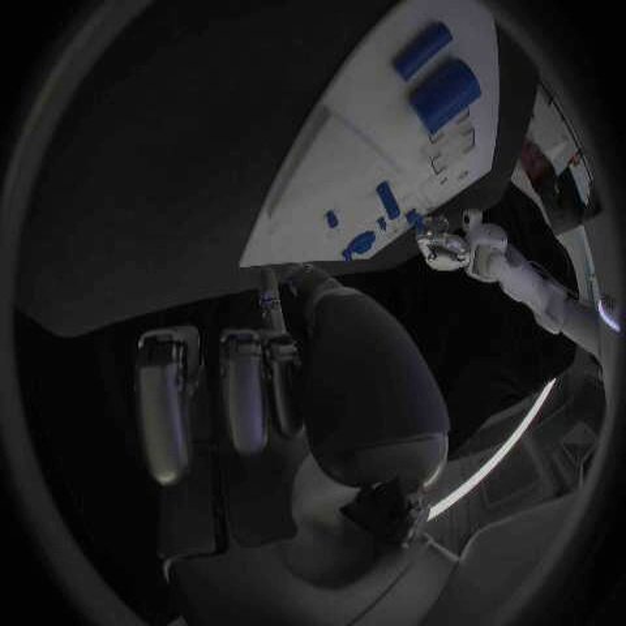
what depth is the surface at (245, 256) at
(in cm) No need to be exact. 24 centimetres
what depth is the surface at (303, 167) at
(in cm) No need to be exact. 13 centimetres
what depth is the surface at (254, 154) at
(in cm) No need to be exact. 12 centimetres
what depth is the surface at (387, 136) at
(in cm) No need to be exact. 13 centimetres
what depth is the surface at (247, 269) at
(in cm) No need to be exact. 29 centimetres
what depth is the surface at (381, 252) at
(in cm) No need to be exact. 52 centimetres
